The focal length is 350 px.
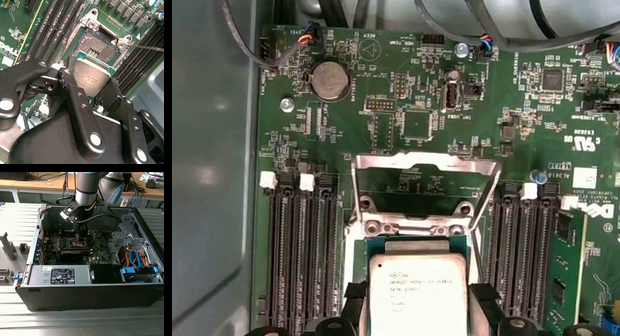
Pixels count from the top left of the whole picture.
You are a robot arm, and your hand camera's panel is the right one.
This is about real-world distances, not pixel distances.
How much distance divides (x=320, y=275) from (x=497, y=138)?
12.6cm

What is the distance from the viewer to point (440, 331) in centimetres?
14.8

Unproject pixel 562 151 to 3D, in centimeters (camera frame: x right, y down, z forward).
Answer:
(9.3, -0.9, 19.4)

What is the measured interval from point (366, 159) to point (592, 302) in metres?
0.153

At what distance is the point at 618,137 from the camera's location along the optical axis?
0.193 m

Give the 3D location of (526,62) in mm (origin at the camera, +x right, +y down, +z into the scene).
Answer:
(72, -58, 191)

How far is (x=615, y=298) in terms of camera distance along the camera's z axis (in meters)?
0.200

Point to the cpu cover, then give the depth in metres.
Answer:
(420, 161), 0.190 metres

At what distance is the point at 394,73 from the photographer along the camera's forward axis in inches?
7.54

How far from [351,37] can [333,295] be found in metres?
0.144

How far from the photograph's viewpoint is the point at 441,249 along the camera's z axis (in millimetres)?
155

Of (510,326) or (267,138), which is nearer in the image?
(510,326)

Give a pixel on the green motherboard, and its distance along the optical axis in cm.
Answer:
[407, 112], 19.3 cm

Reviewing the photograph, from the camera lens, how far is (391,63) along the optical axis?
191mm

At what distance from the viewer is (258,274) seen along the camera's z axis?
19.9 centimetres

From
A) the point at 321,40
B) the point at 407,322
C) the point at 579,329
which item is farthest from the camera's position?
the point at 321,40

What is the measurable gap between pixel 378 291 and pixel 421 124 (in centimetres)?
9.1

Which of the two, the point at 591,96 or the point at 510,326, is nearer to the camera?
the point at 510,326

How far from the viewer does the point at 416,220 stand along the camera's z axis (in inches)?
7.43
